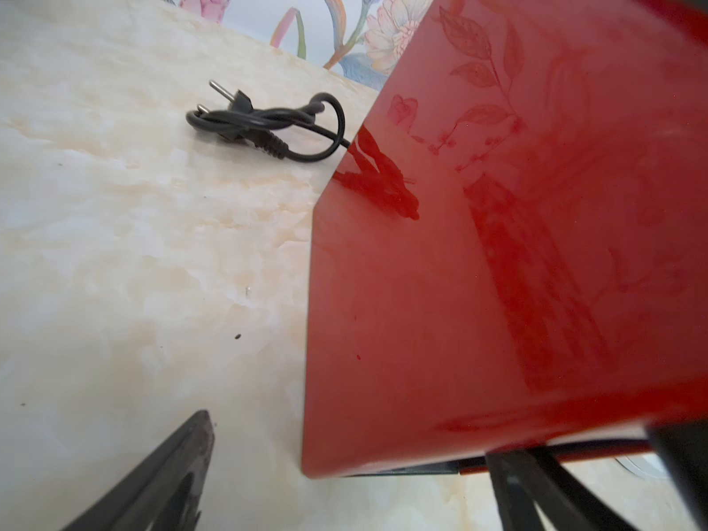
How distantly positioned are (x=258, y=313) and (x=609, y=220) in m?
0.168

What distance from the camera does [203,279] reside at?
0.585 feet

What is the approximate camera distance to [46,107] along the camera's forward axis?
0.635 feet

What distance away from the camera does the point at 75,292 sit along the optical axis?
148mm

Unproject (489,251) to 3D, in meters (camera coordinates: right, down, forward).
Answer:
(0.039, -0.004, 0.085)

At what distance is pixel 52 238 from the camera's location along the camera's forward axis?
155 mm

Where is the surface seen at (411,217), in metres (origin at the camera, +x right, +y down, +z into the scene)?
(0.024, -0.019, 0.123)

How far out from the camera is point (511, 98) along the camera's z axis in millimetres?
97

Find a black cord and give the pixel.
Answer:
(270, 124)

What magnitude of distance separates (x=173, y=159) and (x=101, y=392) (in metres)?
0.151

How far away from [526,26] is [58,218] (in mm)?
236

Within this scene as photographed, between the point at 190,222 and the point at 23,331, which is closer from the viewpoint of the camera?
the point at 23,331

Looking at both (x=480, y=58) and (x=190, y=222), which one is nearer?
(x=480, y=58)

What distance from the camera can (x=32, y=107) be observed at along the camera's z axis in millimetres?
189

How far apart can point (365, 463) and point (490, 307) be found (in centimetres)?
7.2

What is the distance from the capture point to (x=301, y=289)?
0.203 meters

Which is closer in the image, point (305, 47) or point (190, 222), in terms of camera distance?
point (190, 222)

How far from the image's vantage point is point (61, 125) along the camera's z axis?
0.628 feet
